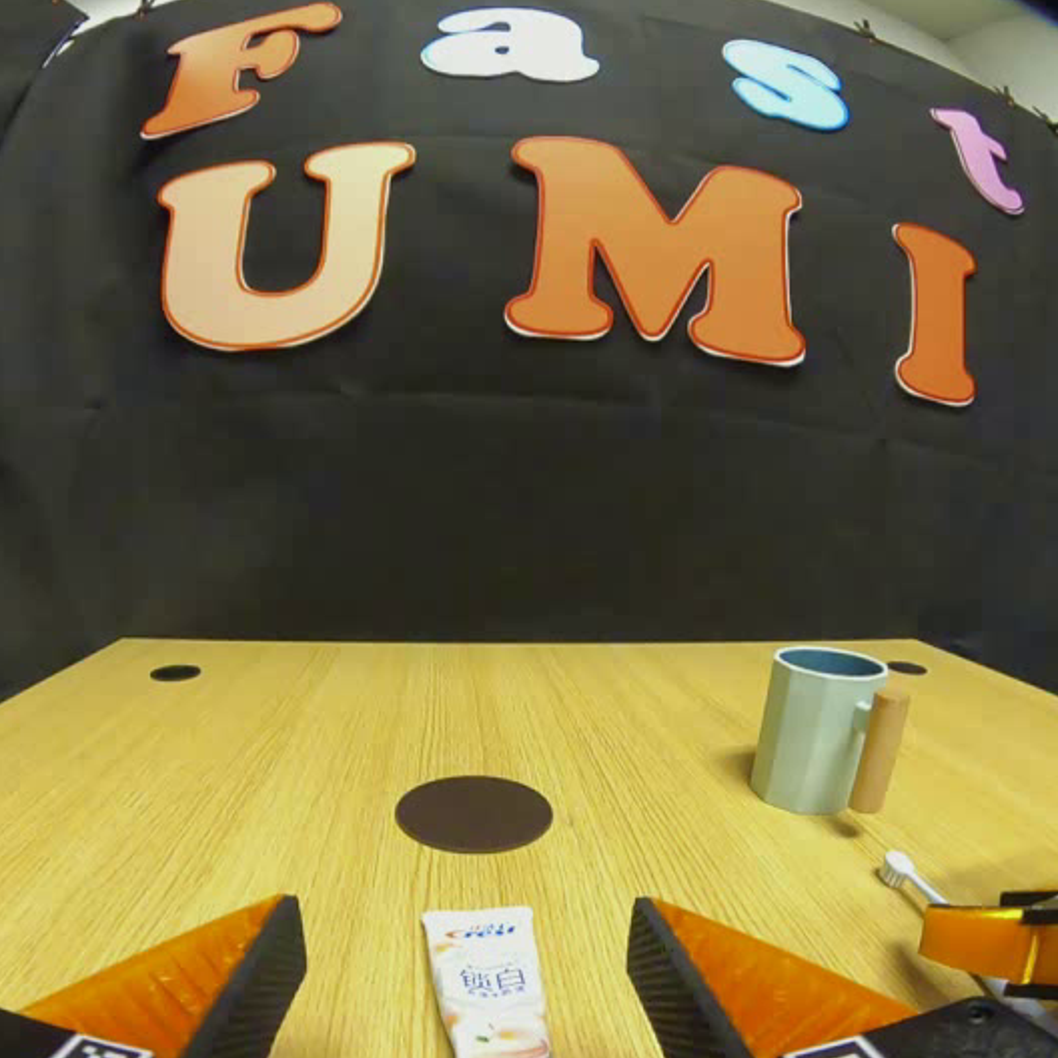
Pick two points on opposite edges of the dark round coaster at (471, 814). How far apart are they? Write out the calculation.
Physical span ≈ 10.1 cm
Edge pixels: (395, 815), (554, 815)
Span in the image = 554 - 395 = 159 px
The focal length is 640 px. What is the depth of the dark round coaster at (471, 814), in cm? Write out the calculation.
Distance = focal length × physical span / span in the image = 640 × 10.1 / 159 = 40.7 cm
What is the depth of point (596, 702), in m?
0.599
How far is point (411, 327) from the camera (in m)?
0.655
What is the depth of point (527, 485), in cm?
72.8
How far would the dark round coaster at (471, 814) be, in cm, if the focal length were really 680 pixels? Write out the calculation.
Distance = focal length × physical span / span in the image = 680 × 10.1 / 159 = 43.2 cm
